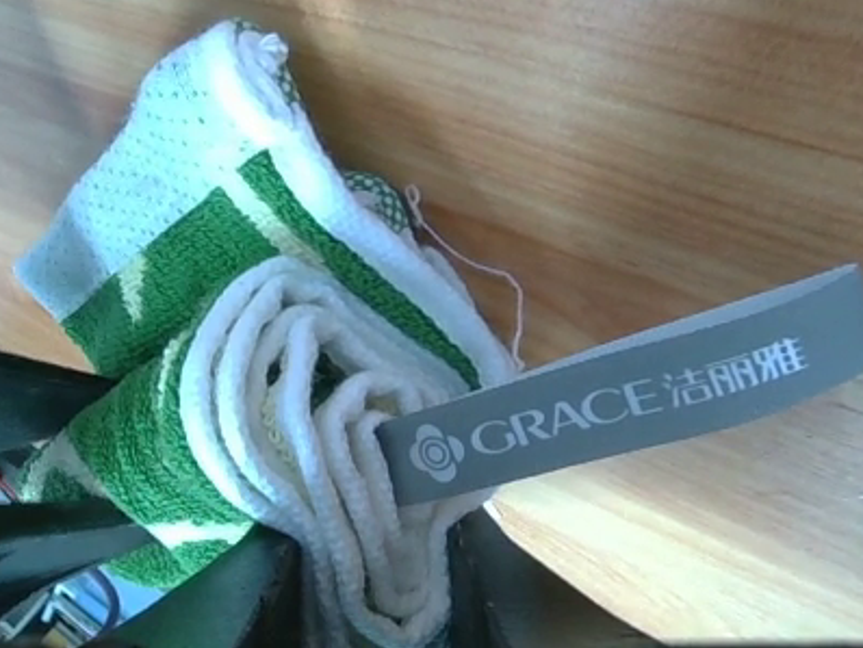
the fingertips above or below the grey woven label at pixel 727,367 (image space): Below.
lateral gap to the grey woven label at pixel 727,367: 0.040 metres right.
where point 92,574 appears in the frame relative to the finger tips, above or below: Below.
